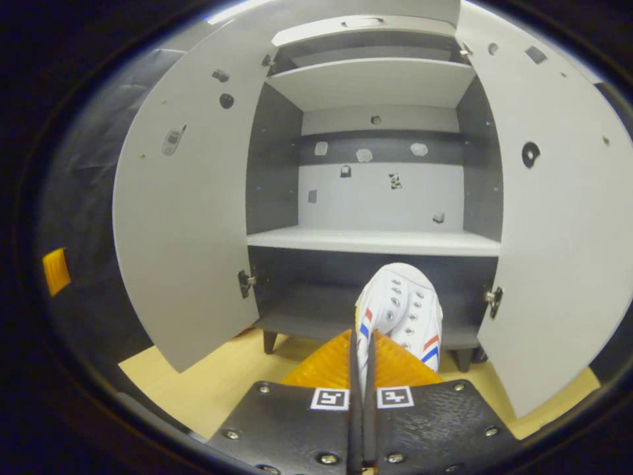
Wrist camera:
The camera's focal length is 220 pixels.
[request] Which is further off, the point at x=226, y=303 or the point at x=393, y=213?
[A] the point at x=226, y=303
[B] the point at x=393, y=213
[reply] B
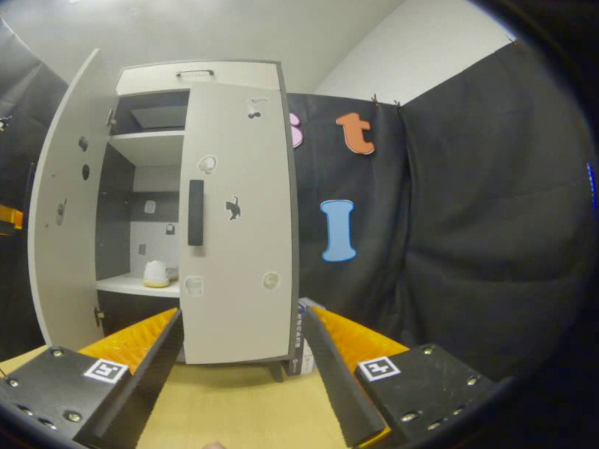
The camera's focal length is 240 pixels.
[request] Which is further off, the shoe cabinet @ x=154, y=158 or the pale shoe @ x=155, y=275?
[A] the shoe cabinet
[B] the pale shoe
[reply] A
